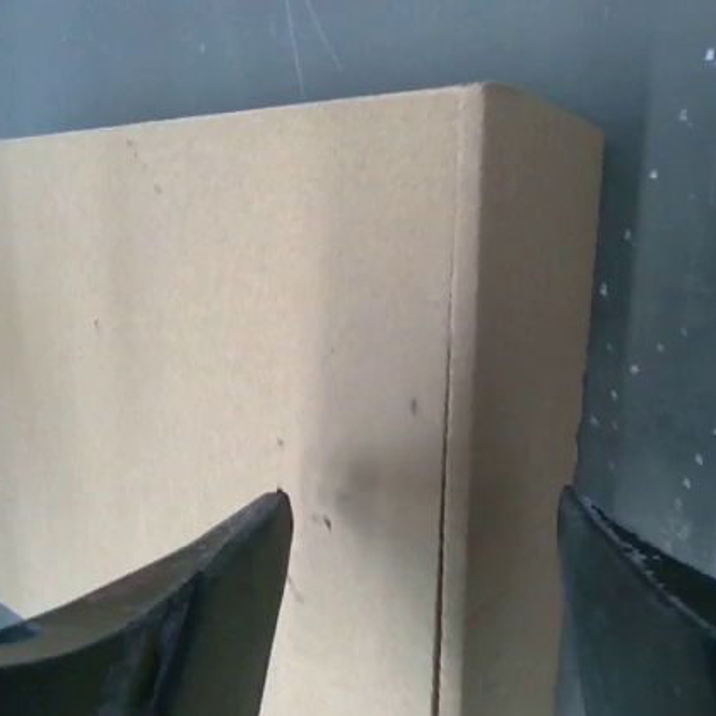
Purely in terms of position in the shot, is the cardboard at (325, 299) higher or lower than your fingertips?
higher
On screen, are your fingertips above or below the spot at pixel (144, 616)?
above
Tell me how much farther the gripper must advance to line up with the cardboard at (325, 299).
3.4 cm
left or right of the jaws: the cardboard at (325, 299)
left
